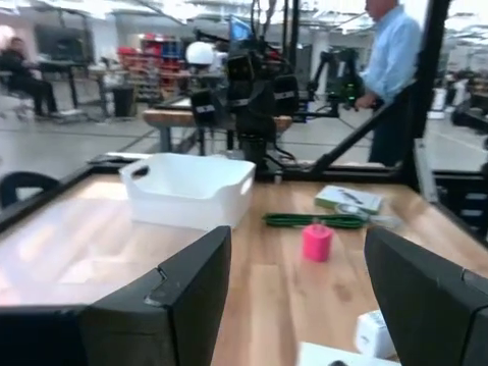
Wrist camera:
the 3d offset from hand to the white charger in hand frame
Right 3.0 inches, then down 6.8 inches, then forward 5.1 inches.
